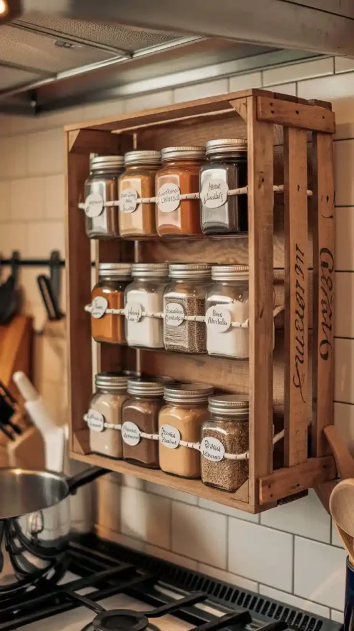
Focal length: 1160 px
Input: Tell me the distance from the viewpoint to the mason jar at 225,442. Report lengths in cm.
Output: 133.9 cm
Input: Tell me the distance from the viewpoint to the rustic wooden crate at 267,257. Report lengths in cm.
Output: 130.2 cm
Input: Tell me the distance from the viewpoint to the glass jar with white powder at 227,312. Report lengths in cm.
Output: 133.3 cm
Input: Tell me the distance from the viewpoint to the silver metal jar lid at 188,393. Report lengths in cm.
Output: 141.6 cm
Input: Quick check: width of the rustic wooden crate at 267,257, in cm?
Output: 31.5 cm
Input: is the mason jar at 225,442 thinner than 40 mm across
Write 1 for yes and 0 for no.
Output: 0
